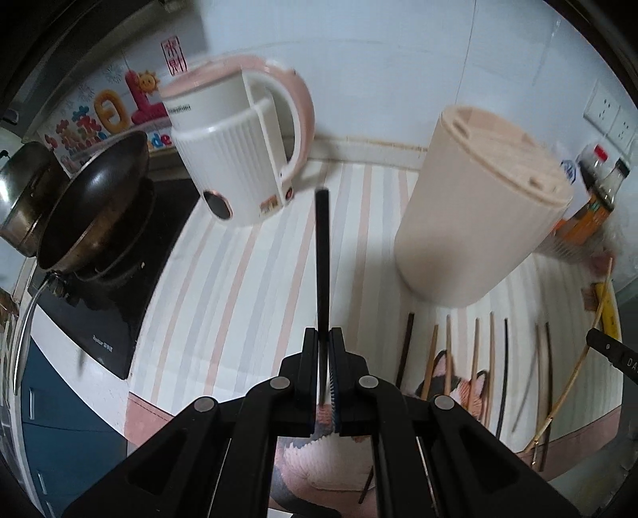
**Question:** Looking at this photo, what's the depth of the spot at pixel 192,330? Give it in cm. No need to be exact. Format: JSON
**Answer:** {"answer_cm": 29}

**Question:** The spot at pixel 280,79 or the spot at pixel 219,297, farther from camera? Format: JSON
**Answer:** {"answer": "spot at pixel 219,297"}

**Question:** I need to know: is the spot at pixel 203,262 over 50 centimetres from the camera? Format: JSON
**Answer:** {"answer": false}

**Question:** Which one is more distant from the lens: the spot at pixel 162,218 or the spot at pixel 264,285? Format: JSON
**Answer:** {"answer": "spot at pixel 162,218"}

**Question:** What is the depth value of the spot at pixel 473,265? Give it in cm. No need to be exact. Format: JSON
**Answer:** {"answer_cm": 20}

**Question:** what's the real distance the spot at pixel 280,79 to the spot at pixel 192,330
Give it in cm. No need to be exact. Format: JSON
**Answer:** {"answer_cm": 32}

